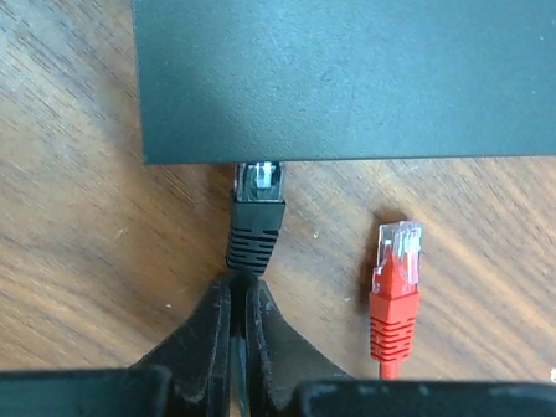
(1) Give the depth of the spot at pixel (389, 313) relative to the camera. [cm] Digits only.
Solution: 14.4
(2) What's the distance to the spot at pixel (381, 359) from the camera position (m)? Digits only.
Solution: 0.149
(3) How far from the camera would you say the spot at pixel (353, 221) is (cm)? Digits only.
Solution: 14.8
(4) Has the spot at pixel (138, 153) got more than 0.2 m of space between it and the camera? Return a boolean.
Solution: false
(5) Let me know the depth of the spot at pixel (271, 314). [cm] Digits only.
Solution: 11.2
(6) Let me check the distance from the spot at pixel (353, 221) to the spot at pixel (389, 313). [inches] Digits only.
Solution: 1.1
